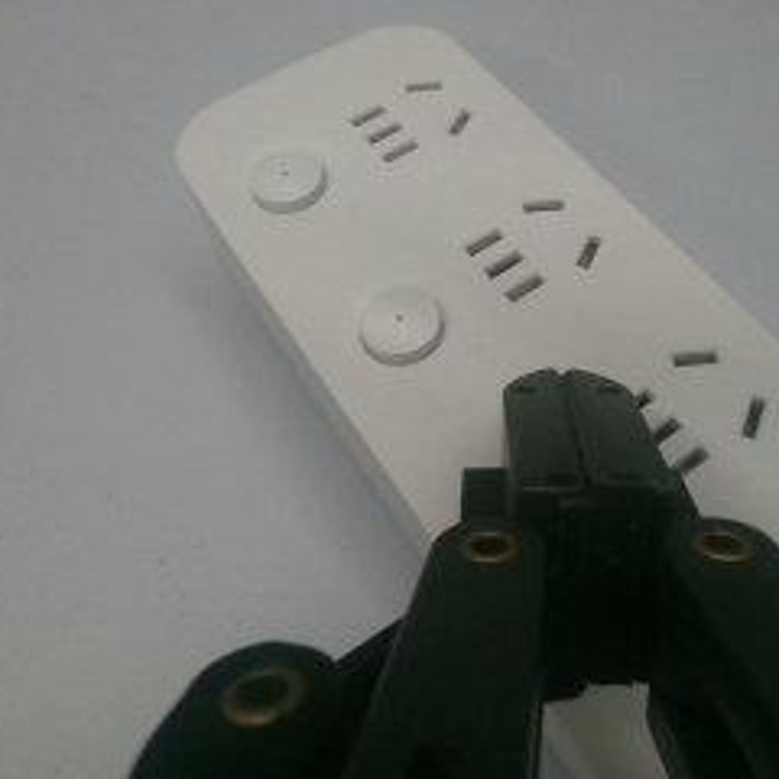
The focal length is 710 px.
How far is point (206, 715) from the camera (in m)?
0.05
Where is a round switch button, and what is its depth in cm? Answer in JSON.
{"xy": [290, 170], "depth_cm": 13.7}
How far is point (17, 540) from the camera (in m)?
0.14
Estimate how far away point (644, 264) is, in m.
0.13
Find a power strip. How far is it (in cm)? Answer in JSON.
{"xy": [452, 264], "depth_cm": 12.8}
